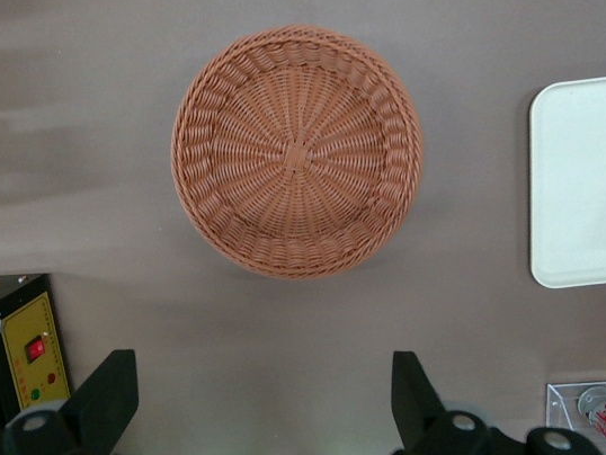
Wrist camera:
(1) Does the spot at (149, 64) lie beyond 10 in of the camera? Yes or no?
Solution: Yes
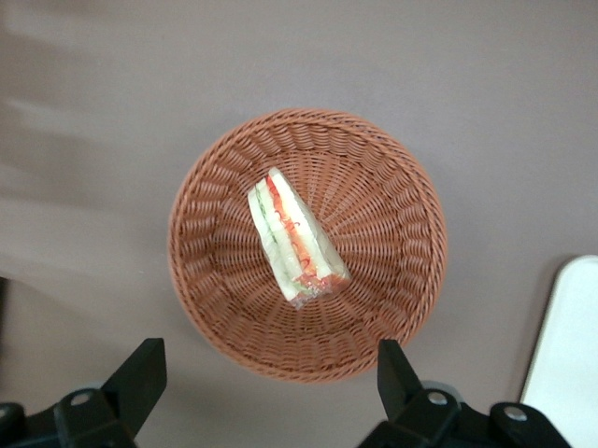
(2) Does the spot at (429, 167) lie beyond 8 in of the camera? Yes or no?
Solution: Yes
